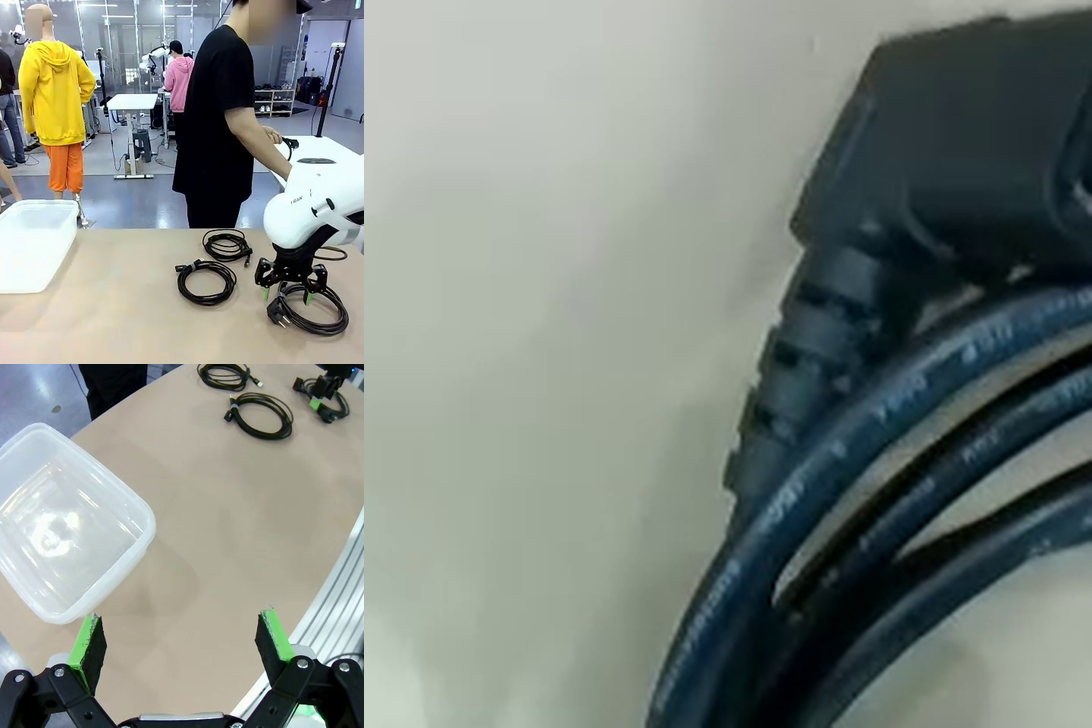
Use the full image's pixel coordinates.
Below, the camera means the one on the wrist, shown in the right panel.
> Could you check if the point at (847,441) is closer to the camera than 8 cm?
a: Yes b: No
b
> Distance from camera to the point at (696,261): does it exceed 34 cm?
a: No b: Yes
a
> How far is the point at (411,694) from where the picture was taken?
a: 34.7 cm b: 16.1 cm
b
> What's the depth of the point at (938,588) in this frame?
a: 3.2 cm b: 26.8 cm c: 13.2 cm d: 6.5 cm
c
